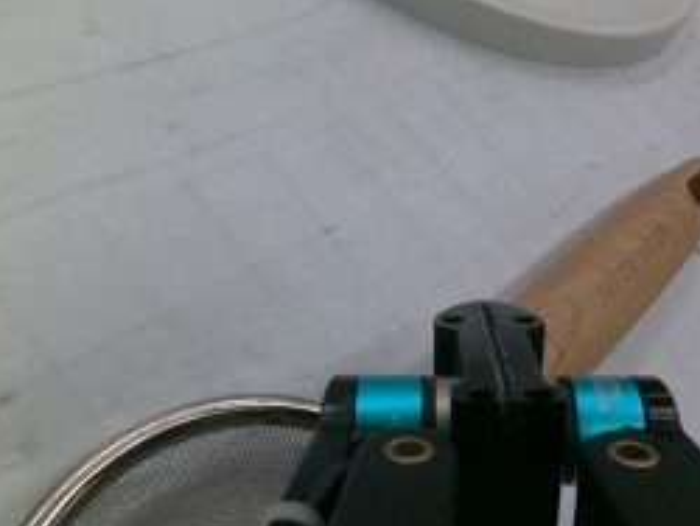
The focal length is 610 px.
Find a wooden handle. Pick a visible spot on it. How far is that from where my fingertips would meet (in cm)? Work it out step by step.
Where the fingertips would meet: pixel (477, 370), depth ≈ 11.4 cm
Wooden handle: pixel (592, 295), depth ≈ 12.9 cm
Ahead = object depth - fingertip depth = 12.9 - 11.4 = 1.5 cm
Right of the fingertips ≈ 2.6 cm
Down from the fingertips ≈ -1.5 cm
Distance = sqrt(ahead^2 + right^2 + down^2) = sqrt(1.5^2 + 2.6^2 + (-1.5)^2) = 3.4 cm
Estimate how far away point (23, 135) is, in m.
0.117
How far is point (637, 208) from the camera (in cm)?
16.4
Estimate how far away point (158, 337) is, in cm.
11.0
